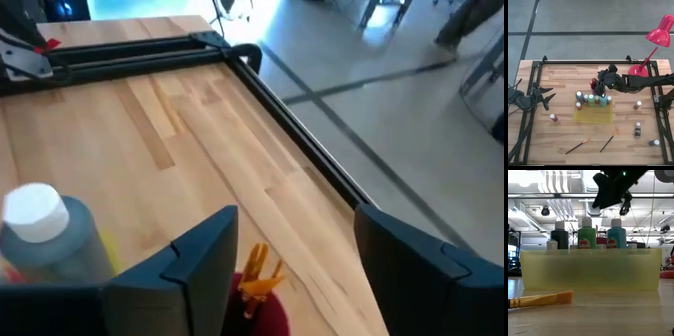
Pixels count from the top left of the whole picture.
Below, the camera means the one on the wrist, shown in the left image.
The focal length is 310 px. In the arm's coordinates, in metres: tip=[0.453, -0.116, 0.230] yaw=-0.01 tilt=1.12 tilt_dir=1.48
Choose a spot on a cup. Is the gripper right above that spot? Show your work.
Cup: at (256, 317)
Going straight down, the gripper lands at: (255, 328)
Gap right in the picture ~ 0.000 m
Gap up in the picture ~ 0.007 m
Picture right, in the arm's axes = (cos(yaw), sin(yaw)) = (cos(-0.01), sin(-0.01)) = (1.000, -0.010)
Picture up, in the arm's axes = (-sin(yaw), cos(yaw)) = (0.010, 1.000)
Move = gap right * picture right + gap up * picture up = 0.000 * (1.000, -0.010) + 0.007 * (0.010, 1.000) = (0.000, 0.007) m
New position = tip + move = (0.453, -0.116) + (0.000, 0.007) = (0.453, -0.109) m
Length of the move = sqrt(0.000**2 + 0.007**2) = 0.007 m
Lined up (within 0.02 m)? 0.007 < 0.02, so yes
